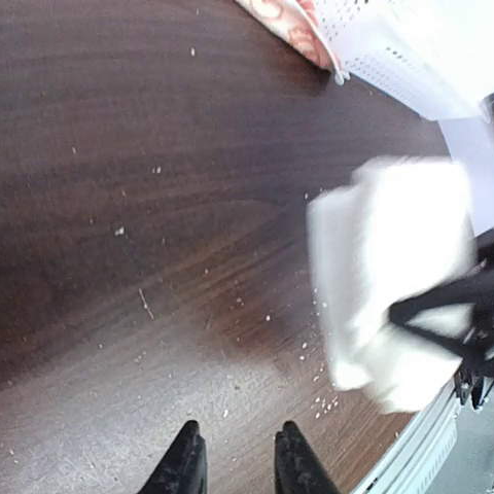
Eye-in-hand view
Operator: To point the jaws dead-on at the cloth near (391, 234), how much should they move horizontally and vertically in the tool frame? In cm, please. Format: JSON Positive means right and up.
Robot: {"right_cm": 7.0, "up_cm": 3.5}
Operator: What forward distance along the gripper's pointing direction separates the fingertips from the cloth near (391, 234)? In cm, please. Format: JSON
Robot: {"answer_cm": 7.8}
